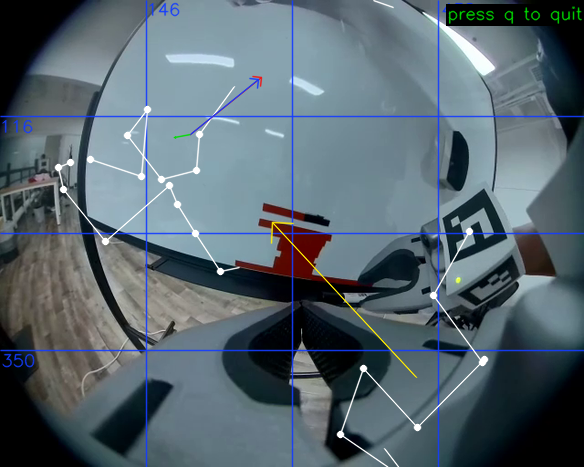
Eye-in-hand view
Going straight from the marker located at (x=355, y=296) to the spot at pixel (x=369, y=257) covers 7.0 centimetres.
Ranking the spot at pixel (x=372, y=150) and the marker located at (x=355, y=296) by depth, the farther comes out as the marker located at (x=355, y=296).
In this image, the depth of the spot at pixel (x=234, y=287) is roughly 18.0 centimetres.
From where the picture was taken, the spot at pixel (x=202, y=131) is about 13.5 centimetres away.
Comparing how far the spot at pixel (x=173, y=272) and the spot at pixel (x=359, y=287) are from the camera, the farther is the spot at pixel (x=359, y=287).
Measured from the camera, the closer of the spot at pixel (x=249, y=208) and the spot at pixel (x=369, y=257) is the spot at pixel (x=249, y=208).
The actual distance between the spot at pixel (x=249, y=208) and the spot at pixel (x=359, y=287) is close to 23.3 centimetres.
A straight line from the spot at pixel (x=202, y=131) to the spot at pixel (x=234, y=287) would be 21.9 centimetres long.
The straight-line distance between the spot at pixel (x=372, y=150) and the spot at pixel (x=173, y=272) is 33.5 centimetres.
